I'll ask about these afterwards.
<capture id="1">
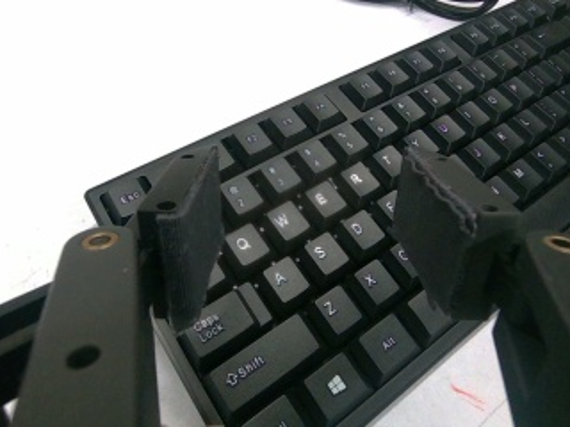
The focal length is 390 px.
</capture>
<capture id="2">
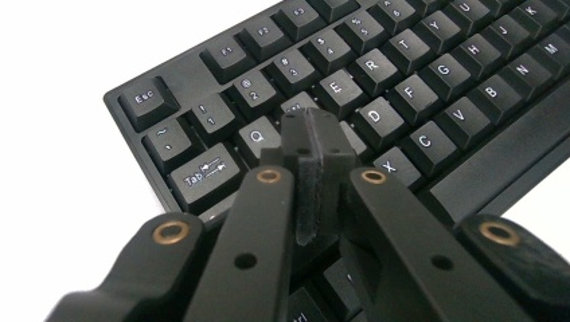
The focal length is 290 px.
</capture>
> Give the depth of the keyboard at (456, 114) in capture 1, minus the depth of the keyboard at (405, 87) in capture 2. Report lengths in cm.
7.5
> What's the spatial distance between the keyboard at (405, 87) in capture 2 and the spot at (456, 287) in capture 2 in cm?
8.7
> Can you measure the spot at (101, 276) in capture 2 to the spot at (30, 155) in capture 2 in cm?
6.5
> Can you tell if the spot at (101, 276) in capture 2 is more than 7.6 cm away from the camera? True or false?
True.
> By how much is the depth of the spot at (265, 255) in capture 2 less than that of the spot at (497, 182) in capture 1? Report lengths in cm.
11.9
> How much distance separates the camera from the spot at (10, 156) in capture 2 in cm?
12.5
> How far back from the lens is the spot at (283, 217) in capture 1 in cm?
15.1
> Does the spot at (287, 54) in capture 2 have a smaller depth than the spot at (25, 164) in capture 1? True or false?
True.
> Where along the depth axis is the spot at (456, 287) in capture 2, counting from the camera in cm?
4.7
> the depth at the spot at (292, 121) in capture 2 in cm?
9.8
